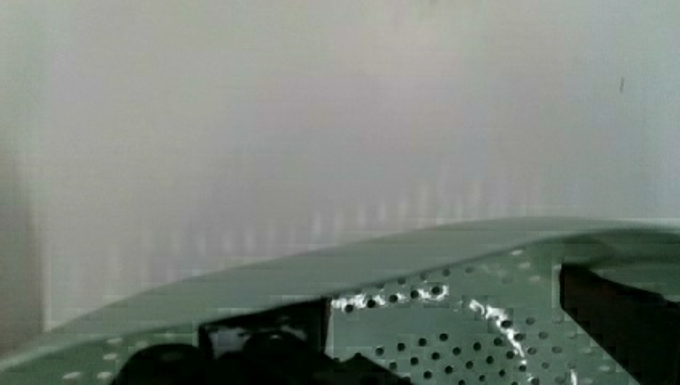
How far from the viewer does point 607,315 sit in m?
0.143

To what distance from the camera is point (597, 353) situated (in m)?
0.186

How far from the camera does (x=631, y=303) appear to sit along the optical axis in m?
0.131

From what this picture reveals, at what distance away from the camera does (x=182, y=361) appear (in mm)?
95

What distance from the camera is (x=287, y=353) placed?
0.323 feet
